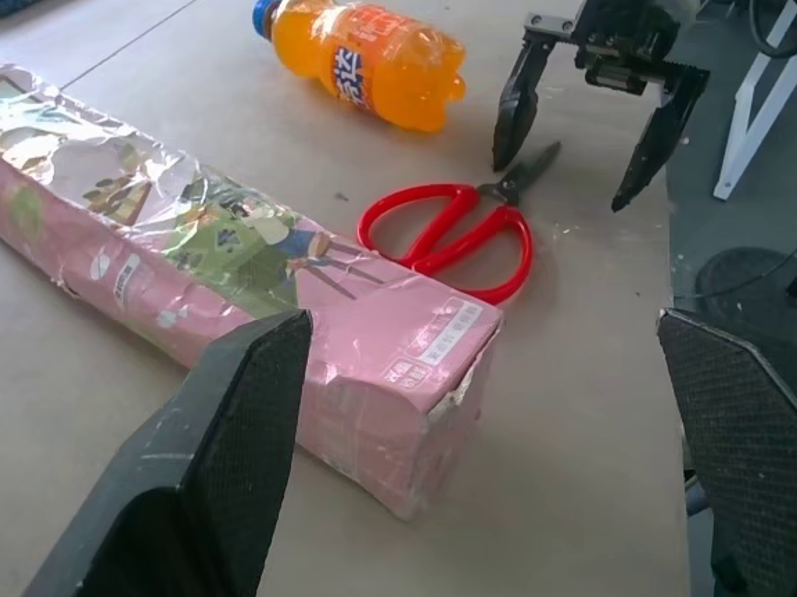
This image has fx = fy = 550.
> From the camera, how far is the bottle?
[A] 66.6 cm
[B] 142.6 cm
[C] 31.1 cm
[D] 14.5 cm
C
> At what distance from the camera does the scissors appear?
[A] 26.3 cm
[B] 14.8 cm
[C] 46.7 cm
A
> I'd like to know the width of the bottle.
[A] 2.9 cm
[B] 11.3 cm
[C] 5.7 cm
C
